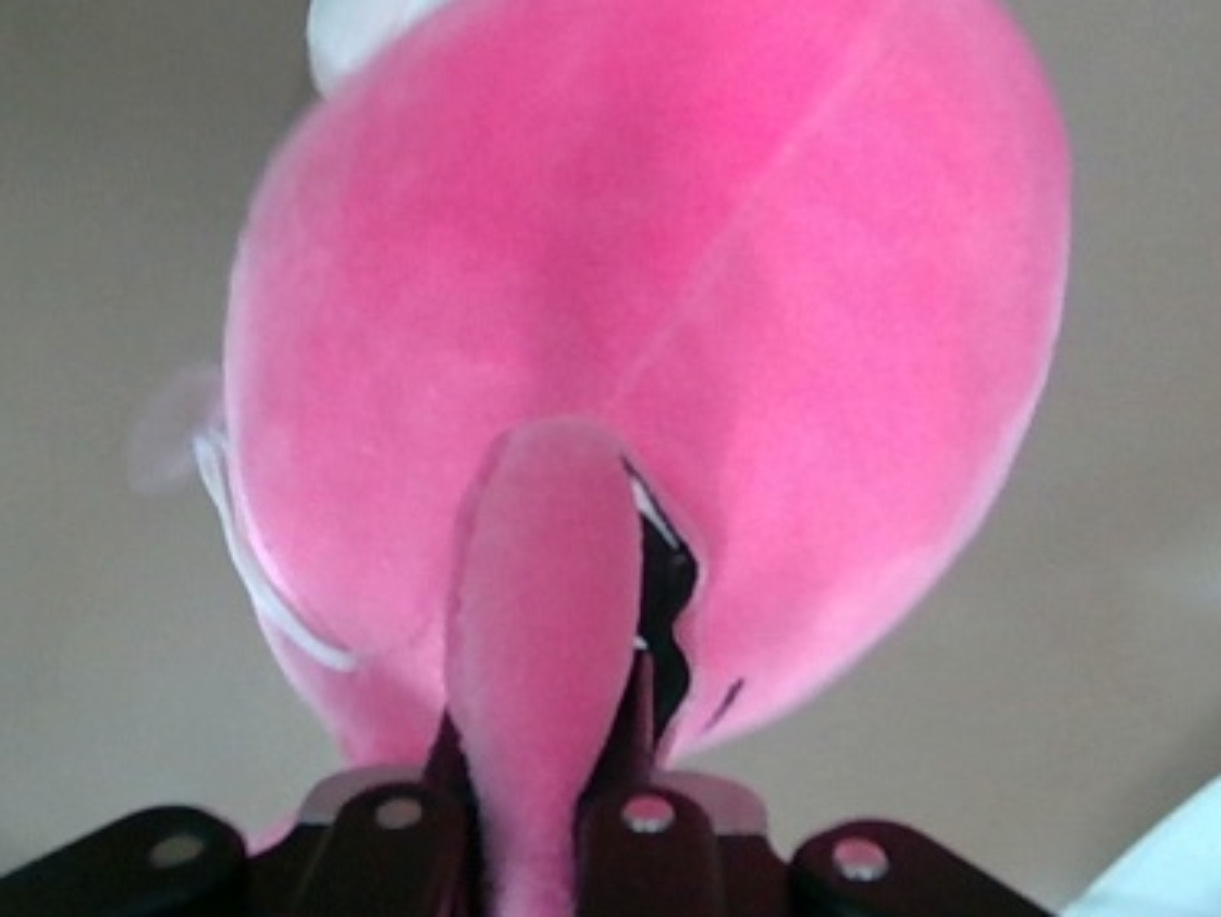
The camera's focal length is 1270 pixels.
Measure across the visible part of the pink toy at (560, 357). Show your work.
True size ~ 14.1 cm
Edges: (298, 130), (881, 634)
Size in the image = sqrt((881 - 298)**2 + (634 - 130)**2) = 771 px
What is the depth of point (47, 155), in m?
0.649
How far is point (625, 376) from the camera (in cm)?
18.8
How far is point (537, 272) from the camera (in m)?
0.198
